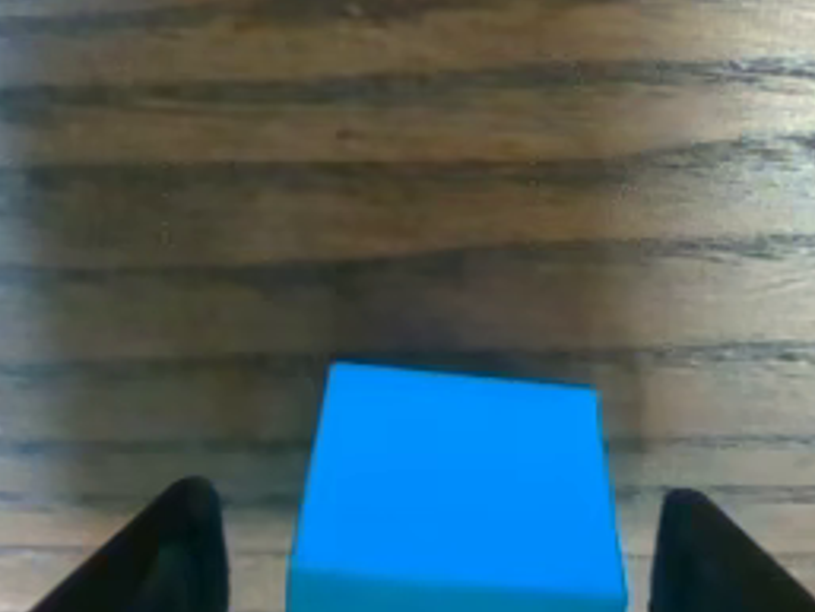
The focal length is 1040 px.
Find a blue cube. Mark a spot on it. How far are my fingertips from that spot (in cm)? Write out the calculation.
Where the fingertips would meet: at (435, 542), depth ~ 9.9 cm
Blue cube: at (455, 562), depth ~ 7.8 cm
Forward = object depth - fingertip depth = 7.8 - 9.9 = -2.1 cm
Right of the fingertips ~ 0.1 cm
Down from the fingertips ~ -0.5 cm
Total distance = sqrt(forward**2 + right**2 + down**2) = sqrt((-2.1)**2 + 0.1**2 + (-0.5)**2) = 2.2 cm
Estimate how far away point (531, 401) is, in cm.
9.6
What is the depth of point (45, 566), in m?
0.112
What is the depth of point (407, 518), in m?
0.081
